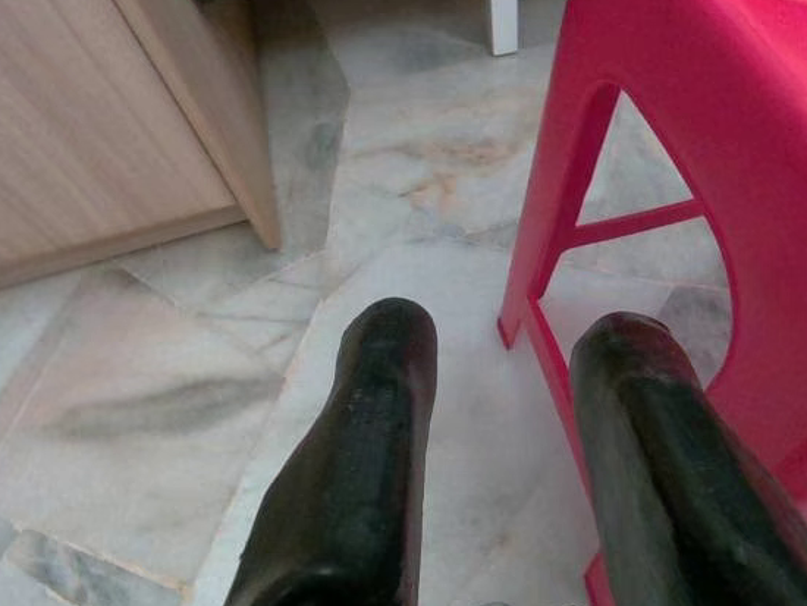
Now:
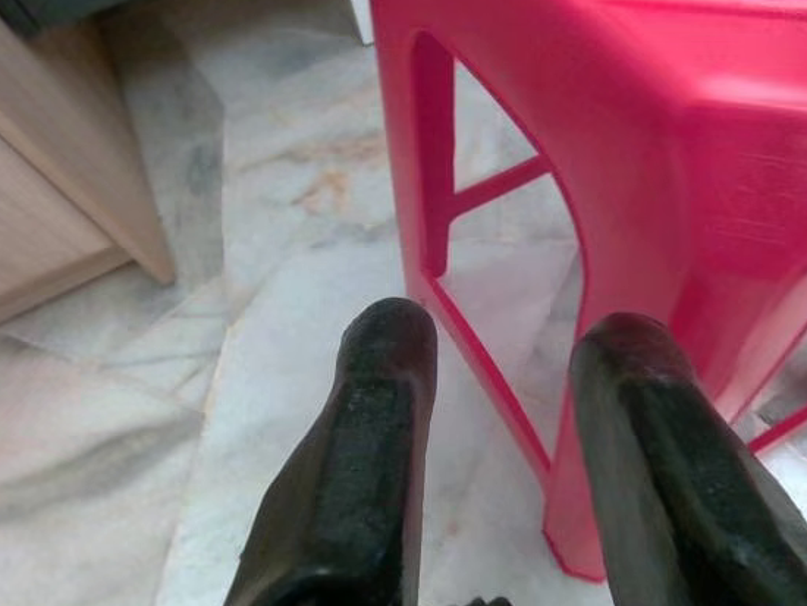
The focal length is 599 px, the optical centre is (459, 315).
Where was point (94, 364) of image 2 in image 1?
[193, 311]
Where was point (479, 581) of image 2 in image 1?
[521, 594]
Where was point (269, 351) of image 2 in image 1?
hidden
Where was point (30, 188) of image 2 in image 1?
[180, 140]
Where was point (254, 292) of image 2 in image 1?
[350, 272]
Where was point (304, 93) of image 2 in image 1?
[428, 92]
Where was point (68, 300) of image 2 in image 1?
[179, 246]
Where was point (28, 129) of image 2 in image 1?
[192, 87]
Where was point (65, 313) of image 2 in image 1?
[174, 258]
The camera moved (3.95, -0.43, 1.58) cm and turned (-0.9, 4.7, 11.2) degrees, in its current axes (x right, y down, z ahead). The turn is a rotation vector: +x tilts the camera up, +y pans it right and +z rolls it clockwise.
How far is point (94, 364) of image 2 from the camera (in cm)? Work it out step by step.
Match in image 1: (193, 311)
Lens distortion: small
With the camera's turn undone = (193, 311) rotated by (0.9, -4.7, -11.2) degrees = (136, 360)
Shift in x = 136 - 94 = 42 px
Pixels from centre = 136 - 459 = -323 px
Depth = (focal length × move right - pixels from centre × move ahead) / shift = (599 × 3.95 - (-323) × 1.58) / 42 = (2366.05 - (-510.34)) / 42 = 2876.39 / 42 = 68.5 cm
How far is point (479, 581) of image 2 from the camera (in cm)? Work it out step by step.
Match in image 1: (521, 594)
Lens distortion: small
With the camera's turn undone = (521, 594) rotated by (0.9, -4.7, -11.2) degrees = (523, 568)
Shift in x = 523 - 479 = 44 px
Pixels from centre = 523 - 459 = 64 px
Depth = (focal length × move right - pixels from centre × move ahead) / shift = (599 × 3.95 - 64 × 1.58) / 44 = (2366.05 - 101.12) / 44 = 2264.93 / 44 = 51.5 cm
